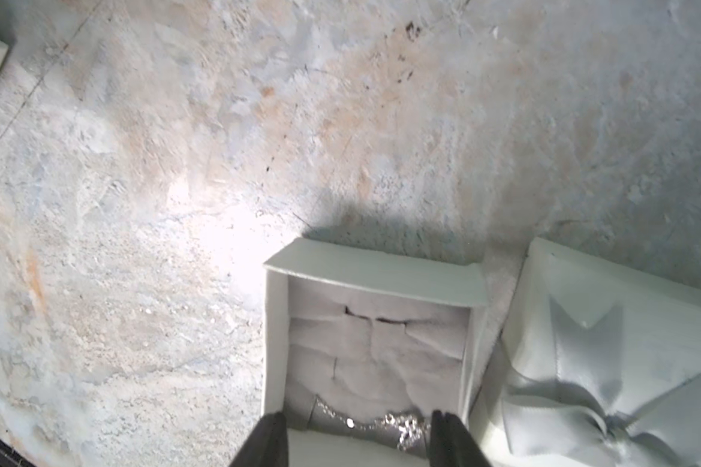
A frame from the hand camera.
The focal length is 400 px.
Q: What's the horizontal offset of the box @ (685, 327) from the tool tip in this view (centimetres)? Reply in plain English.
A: The left/right displacement of the box @ (685, 327) relative to the tool tip is 10.0 cm right.
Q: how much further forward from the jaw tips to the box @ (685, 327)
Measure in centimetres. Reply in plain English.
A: Along the tool axis, the box @ (685, 327) sits beyond the tool tip by 3.2 cm.
